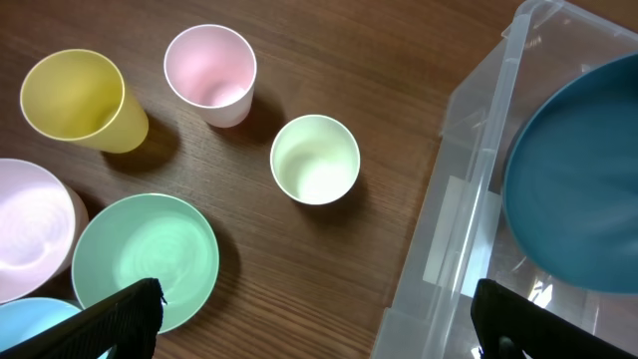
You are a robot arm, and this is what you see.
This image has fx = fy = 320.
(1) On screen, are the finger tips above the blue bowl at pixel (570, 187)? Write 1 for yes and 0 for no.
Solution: 0.
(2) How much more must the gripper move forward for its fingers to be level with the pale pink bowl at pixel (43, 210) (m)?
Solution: The pale pink bowl at pixel (43, 210): 0.197 meters.
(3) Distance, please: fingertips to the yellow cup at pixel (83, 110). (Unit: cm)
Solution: Roughly 32.9 centimeters.
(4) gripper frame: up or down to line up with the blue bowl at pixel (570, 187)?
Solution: For pointing at the blue bowl at pixel (570, 187), the required vertical shift in the gripper's own frame is down.
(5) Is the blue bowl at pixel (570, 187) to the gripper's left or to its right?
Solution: Right, that's it.
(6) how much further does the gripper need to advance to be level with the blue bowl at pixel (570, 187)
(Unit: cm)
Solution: About 20.7 centimeters, forward only.
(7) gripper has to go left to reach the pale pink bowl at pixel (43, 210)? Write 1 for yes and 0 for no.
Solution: 1
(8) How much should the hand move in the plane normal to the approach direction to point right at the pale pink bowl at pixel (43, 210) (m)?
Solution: The gripper should go 0.269 meters left and 0.093 meters down.
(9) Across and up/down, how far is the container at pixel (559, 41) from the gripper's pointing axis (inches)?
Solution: The alignment correction needed for the container at pixel (559, 41) in the gripper's frame is 9.2 inches right and 2.2 inches up.
